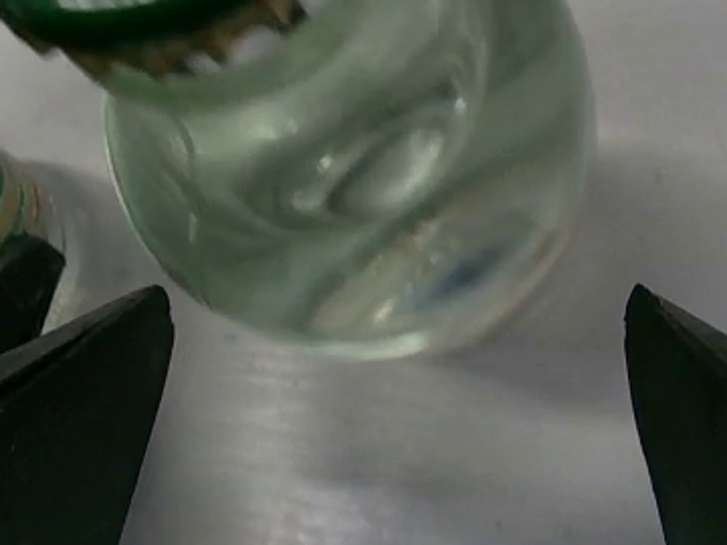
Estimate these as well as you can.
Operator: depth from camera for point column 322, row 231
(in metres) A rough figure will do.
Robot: Close to 0.08 m.
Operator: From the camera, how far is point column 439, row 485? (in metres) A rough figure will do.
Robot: Its depth is about 0.20 m.
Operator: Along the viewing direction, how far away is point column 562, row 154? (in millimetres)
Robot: 92 mm, roughly.
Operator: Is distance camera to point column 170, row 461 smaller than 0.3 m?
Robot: Yes
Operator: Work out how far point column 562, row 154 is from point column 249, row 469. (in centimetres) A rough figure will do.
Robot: Close to 14 cm.
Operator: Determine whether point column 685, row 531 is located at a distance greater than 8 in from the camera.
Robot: No
